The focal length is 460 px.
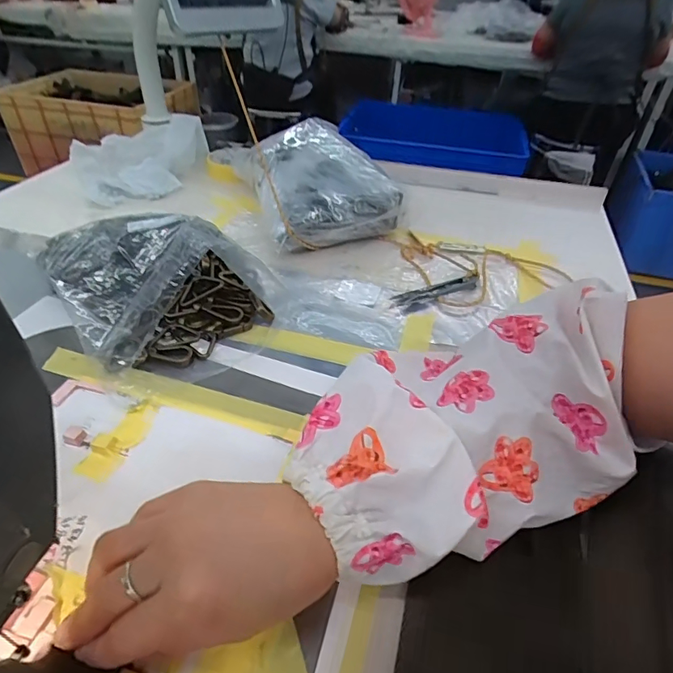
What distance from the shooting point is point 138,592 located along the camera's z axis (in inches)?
7.59

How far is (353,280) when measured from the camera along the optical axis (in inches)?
18.70

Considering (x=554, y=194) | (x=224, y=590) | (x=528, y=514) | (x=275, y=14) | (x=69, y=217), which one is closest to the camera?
(x=224, y=590)

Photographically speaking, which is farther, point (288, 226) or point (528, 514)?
point (288, 226)

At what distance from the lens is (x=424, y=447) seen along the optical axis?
0.225m

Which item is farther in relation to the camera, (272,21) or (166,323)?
(272,21)

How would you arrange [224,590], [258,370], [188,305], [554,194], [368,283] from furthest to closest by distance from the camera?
1. [554,194]
2. [368,283]
3. [188,305]
4. [258,370]
5. [224,590]

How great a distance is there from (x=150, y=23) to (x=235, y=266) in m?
0.411

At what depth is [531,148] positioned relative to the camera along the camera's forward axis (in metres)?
2.175

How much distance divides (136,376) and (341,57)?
2607mm

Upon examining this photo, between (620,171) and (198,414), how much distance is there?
9.038 ft

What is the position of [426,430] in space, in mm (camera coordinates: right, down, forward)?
(44, 46, 229)

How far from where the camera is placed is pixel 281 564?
200 millimetres

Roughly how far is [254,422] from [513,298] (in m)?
0.308

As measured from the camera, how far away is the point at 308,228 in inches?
19.76

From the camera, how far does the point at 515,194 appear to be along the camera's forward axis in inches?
26.26

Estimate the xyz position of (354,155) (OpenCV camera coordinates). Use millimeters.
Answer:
(21, -211, 542)

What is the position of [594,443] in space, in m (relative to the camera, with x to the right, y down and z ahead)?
(0.138, 0.057, 0.248)

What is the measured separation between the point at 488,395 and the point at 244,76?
8.213 feet

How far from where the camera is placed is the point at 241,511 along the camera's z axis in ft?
0.683

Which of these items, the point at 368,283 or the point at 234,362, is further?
the point at 368,283

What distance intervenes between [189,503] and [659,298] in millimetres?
276

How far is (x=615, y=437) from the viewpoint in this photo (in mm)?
237
